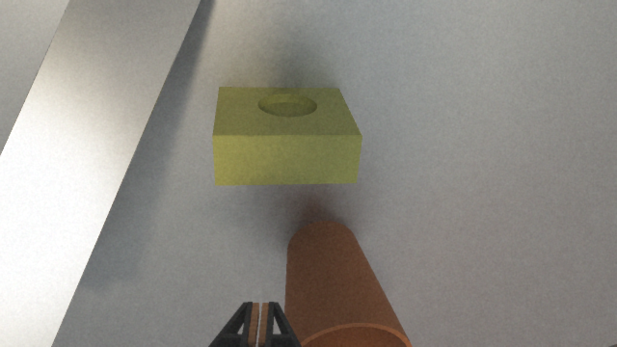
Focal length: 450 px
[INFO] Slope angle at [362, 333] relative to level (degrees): 83°
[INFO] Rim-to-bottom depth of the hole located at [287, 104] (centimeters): 0.5 cm
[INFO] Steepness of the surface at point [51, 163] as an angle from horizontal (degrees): 29°
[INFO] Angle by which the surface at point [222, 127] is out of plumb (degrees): 0°
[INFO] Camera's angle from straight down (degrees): 32°
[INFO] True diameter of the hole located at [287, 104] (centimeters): 3.4 cm
